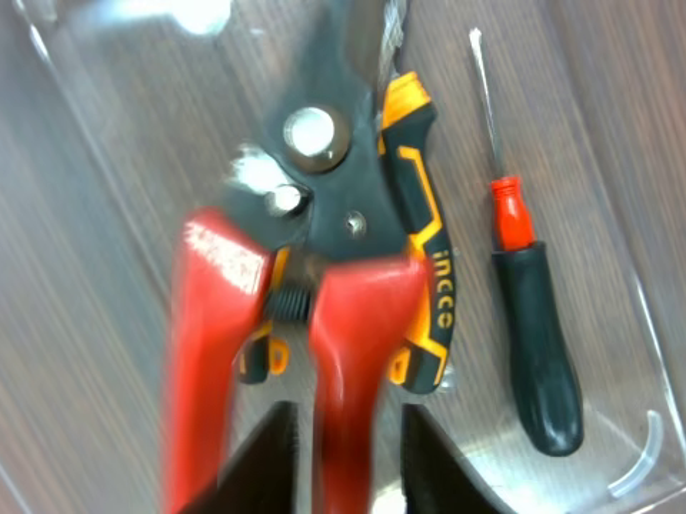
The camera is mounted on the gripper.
(1) What's the distance to pixel (9, 441) from the camera position?
Solution: Approx. 173 millimetres.
(2) Is it pixel (313, 390) or pixel (382, 137) that's closer to the camera?
Solution: Pixel (382, 137).
(3) From the viewpoint of this shot, is pixel (615, 24) under 300 millimetres away?
Solution: Yes.
(4) Estimate the true distance between pixel (408, 117) and pixel (9, 441).
Solution: Approx. 184 millimetres.
(5) How much distance separates the camera from pixel (503, 311)?
Solution: Approx. 171 millimetres.
